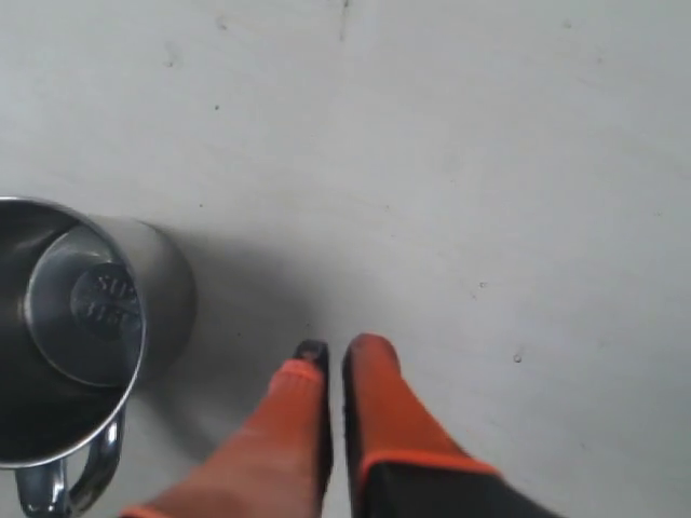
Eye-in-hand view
Query: Please report the left/right offset of the mug seen at (81, 323) from the gripper.
(A) 116 mm to the left (B) 116 mm to the right
Result: A
Query: Depth to the mug seen at (81, 323), please.
(A) 240 mm (B) 425 mm (C) 77 mm (D) 136 mm
Result: A
